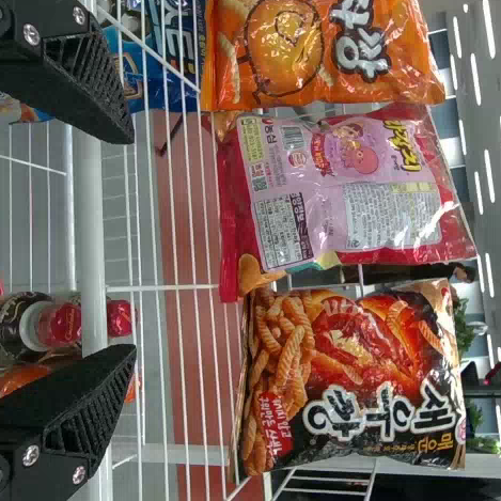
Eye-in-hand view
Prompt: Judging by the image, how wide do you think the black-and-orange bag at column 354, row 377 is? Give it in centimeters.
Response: Close to 13 cm.

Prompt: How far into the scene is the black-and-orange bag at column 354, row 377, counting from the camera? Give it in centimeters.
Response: Around 35 cm.

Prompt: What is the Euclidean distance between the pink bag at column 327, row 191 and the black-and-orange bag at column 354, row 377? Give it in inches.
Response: That's roughly 6 in.

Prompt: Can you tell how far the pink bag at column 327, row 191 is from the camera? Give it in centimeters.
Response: About 35 cm from the camera.

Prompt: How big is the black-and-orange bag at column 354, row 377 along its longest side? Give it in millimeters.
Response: Maybe 192 mm.

